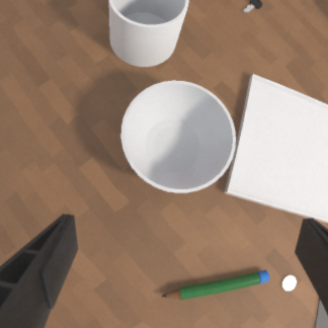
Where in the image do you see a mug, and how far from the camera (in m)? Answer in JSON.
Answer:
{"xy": [146, 6], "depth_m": 0.350}

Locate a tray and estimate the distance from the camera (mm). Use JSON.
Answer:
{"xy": [305, 157], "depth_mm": 354}

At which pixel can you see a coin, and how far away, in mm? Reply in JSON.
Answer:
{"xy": [289, 283], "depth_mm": 324}

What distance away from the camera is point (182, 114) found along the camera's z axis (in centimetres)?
33.5

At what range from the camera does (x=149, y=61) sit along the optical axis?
33.9cm

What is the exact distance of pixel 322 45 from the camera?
1.304 ft

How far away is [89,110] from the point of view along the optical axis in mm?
333

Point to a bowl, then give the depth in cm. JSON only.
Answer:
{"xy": [178, 137], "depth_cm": 33.6}

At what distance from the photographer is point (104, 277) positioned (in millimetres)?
302

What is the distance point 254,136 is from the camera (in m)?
0.350

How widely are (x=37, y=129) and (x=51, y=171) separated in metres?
0.051

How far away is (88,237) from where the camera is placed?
308mm

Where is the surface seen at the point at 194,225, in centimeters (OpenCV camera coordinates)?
(3.2, 6.4, 32.5)

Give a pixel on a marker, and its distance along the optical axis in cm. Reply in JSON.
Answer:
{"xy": [219, 286], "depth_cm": 30.2}

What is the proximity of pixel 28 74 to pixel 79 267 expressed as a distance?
223 mm

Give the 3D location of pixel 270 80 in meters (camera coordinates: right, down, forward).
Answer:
(0.136, -0.104, 0.371)

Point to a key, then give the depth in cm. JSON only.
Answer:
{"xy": [253, 4], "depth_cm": 39.0}

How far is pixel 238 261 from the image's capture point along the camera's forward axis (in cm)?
32.3
